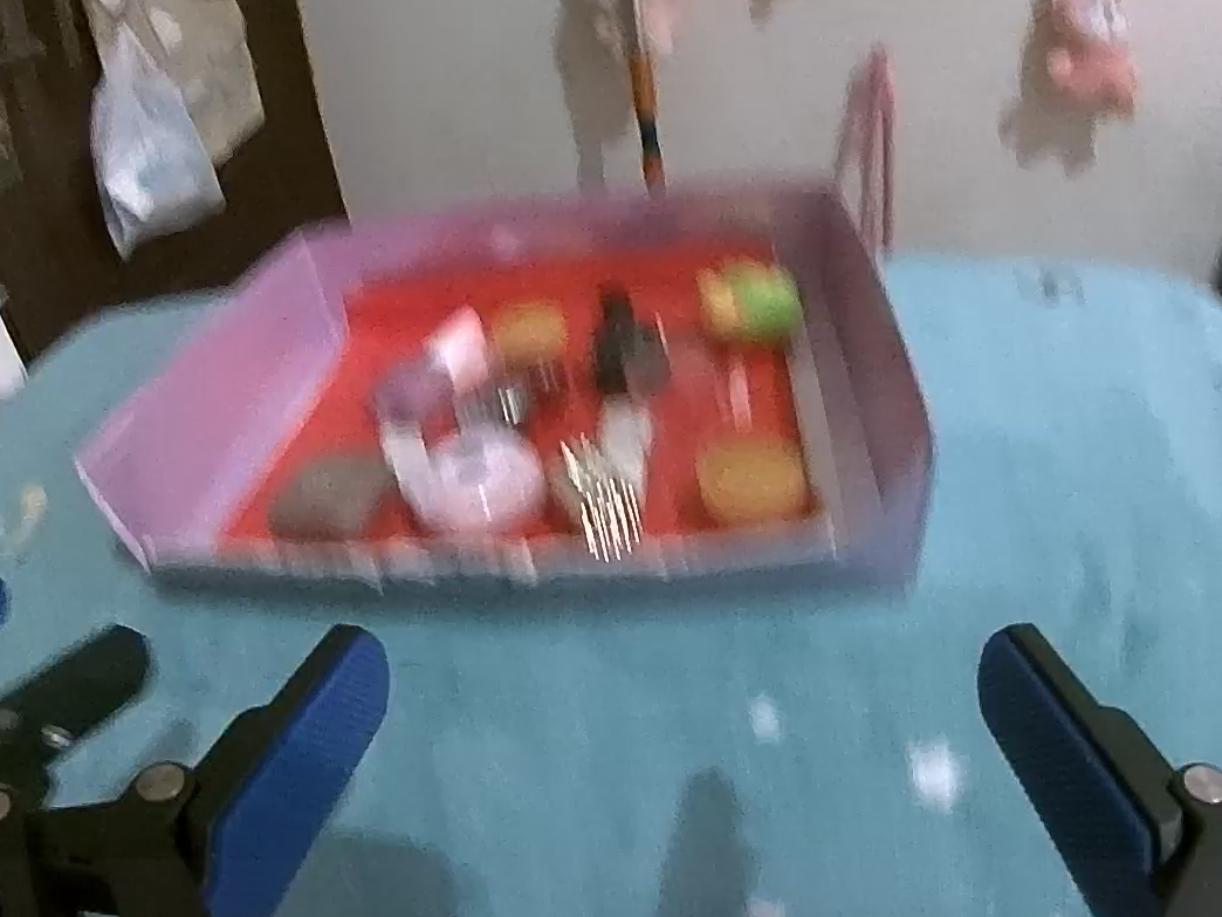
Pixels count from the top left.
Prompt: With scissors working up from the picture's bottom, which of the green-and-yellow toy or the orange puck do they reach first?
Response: the orange puck

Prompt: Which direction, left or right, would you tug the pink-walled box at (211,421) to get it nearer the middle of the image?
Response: right

